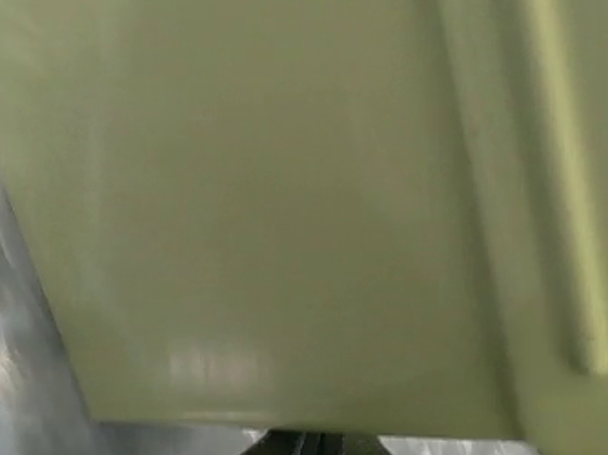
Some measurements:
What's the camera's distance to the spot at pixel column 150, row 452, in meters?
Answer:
0.197 meters from the camera.
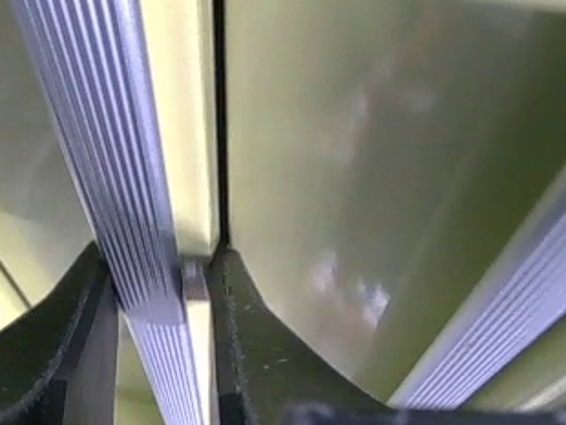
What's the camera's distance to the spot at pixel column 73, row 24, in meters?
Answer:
0.088 meters from the camera.
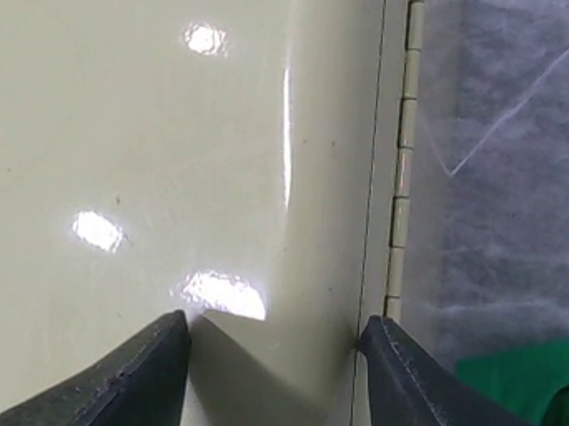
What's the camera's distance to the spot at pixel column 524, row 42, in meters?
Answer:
0.326 meters from the camera.
